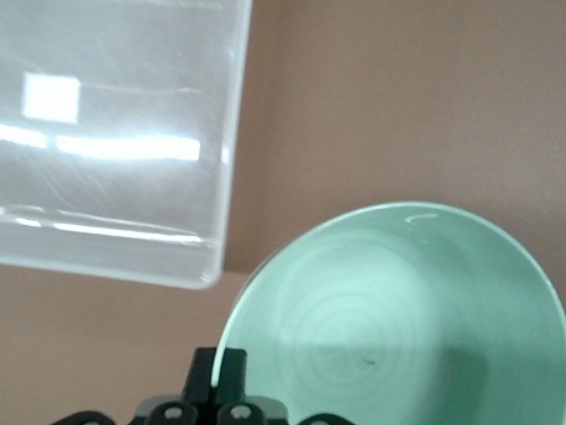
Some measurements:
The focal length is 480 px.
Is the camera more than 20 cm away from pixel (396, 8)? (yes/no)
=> yes
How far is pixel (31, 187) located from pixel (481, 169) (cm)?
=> 37 cm
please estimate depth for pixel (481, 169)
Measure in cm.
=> 39 cm
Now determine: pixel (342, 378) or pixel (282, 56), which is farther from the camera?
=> pixel (282, 56)
